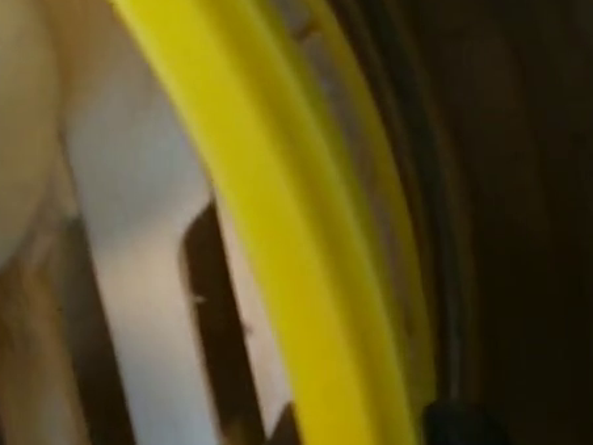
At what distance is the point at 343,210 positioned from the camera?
0.08m

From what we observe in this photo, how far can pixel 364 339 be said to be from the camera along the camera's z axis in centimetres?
8.1

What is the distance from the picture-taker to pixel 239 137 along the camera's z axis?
3.05 inches

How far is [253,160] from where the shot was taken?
7.8 cm
